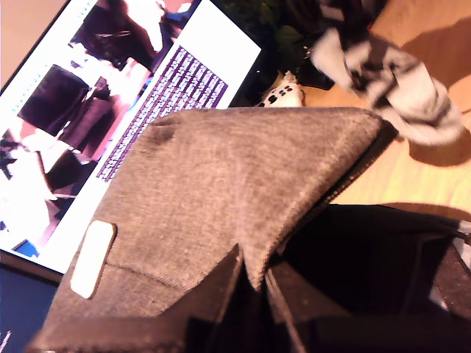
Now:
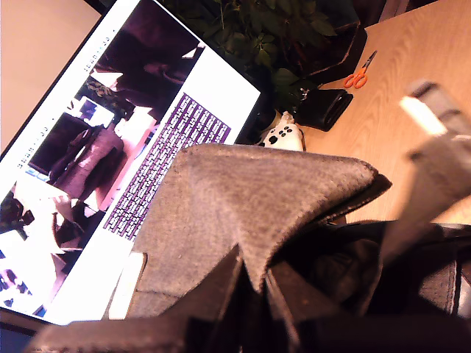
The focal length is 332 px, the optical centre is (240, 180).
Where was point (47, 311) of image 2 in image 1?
[40, 254]
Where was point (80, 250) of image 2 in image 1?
[73, 197]
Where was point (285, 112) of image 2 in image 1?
[288, 72]
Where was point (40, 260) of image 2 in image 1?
[33, 204]
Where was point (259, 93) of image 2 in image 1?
[260, 49]
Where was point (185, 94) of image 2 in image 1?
[180, 47]
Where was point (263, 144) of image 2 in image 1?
[262, 105]
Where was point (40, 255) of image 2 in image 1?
[34, 199]
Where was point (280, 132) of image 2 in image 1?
[280, 92]
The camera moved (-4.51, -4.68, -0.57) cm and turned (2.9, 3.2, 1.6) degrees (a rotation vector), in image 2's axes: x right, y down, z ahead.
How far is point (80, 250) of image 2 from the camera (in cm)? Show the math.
In image 1: (73, 197)
Lens distortion: small
With the camera's turn undone = (73, 197) rotated by (-2.9, -3.2, -1.6) degrees = (49, 220)
Disparity in x = 49 - 80 = -31 px
Pixels from centre = 49 - 240 = -191 px
Depth = (focal length * move right - pixels from centre * move ahead) / disparity = (332 * (-4.51) - (-191) * (-0.57)) / (-31) = (-1497.32 - 108.87) / (-31) = -1606.19 / (-31) = 51.8 cm
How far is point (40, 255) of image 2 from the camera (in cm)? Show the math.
In image 1: (34, 199)
Lens distortion: small
With the camera's turn undone = (34, 199) rotated by (-2.9, -3.2, -1.6) degrees = (7, 223)
Disparity in x = 7 - 40 = -33 px
Pixels from centre = 7 - 240 = -233 px
Depth = (focal length * move right - pixels from centre * move ahead) / disparity = (332 * (-4.51) - (-233) * (-0.57)) / (-33) = (-1497.32 - 132.81) / (-33) = -1630.13 / (-33) = 49.4 cm
